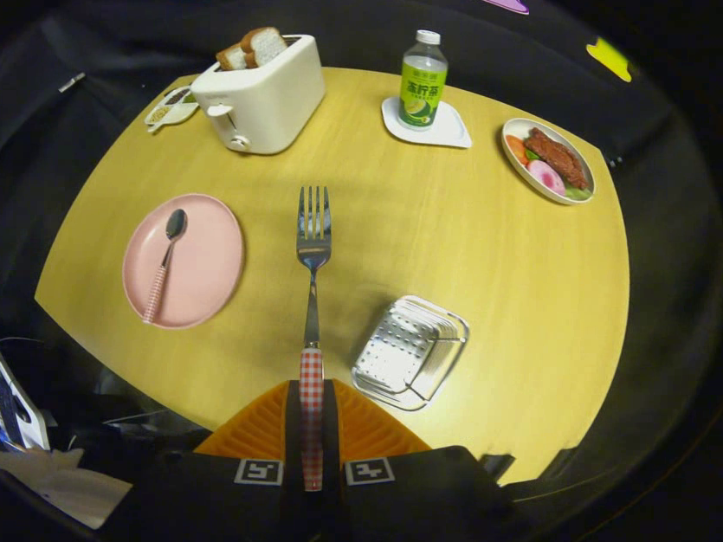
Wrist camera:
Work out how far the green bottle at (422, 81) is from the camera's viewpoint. Maybe 29.7 cm.
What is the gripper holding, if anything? A fork with a red and white checked handle
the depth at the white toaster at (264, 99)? About 28.0 cm.
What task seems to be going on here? Moving or putting away cutlery
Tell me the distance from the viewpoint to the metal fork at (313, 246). The depth is 18.7 cm.
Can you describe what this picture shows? A gripper holds a fork over a yellow wooden table with a toaster with bread in it, a bottle with a green label, a dish of food, a pink plate with a spoon on it, and an empty metal basket.
